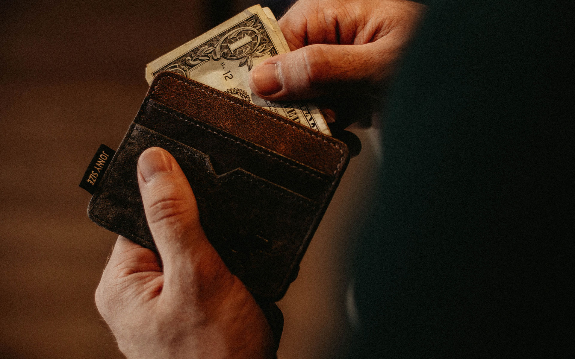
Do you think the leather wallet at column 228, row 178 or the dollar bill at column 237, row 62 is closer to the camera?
leather wallet
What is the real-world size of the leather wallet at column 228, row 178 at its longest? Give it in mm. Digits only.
96
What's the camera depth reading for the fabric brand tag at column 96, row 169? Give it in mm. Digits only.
162
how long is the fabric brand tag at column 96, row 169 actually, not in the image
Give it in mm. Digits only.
23
